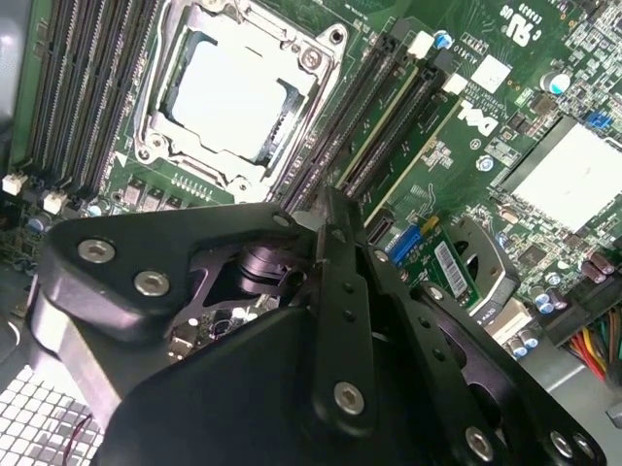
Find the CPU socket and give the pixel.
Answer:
(233, 92)

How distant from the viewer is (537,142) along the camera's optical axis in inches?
7.19

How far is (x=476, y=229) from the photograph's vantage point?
0.552 ft

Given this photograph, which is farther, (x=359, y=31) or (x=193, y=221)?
(x=359, y=31)

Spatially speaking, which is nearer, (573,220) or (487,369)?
(487,369)

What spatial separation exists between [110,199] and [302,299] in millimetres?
155

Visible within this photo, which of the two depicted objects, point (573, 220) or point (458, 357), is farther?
point (573, 220)

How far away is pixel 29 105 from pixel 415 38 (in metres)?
0.179

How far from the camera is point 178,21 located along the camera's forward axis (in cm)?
15.9

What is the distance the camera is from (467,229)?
0.173 metres

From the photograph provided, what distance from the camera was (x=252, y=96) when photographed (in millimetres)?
171

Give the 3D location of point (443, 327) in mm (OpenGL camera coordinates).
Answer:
(40, -29, -114)

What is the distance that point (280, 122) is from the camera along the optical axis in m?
0.178

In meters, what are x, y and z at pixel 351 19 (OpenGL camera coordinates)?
(0.017, 0.088, -0.160)

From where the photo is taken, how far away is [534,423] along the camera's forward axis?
85mm

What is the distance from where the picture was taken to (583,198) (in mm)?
185

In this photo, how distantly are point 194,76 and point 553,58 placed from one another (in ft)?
0.509

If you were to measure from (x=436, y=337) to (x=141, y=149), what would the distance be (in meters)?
0.165
